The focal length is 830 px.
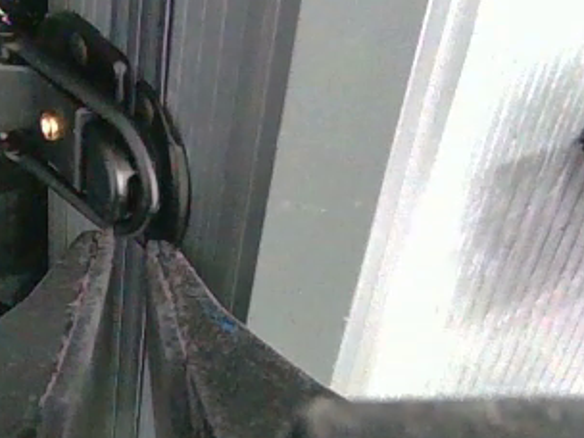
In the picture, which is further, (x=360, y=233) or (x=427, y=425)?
(x=360, y=233)

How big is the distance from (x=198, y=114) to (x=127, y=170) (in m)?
0.02

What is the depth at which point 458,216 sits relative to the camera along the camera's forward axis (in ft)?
0.44

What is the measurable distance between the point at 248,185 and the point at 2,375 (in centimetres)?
5.1

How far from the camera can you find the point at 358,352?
0.14 meters

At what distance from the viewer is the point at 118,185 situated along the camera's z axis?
139 mm

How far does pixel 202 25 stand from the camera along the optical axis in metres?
0.12

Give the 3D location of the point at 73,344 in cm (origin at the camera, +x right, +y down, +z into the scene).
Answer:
(-2.5, 1.4, 9.3)

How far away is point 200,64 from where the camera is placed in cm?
12.4

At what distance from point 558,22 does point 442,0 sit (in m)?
0.03

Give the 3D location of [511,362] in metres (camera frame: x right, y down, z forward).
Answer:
(0.042, 0.028, 0.177)

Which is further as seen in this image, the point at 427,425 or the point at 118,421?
the point at 118,421

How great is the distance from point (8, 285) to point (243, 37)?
0.13 metres

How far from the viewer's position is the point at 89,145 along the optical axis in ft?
0.47

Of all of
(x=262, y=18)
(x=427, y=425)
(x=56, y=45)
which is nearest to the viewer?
(x=427, y=425)

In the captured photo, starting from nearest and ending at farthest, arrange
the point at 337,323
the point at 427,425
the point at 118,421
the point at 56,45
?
the point at 427,425, the point at 337,323, the point at 56,45, the point at 118,421

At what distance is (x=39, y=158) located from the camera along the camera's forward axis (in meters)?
0.16

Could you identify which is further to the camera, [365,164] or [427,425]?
[365,164]

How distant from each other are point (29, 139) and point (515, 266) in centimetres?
9.3

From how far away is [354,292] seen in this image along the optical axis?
0.417 feet

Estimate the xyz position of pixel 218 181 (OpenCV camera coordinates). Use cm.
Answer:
(-1.2, -0.6, 12.9)

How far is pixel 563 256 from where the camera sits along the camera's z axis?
0.535ft
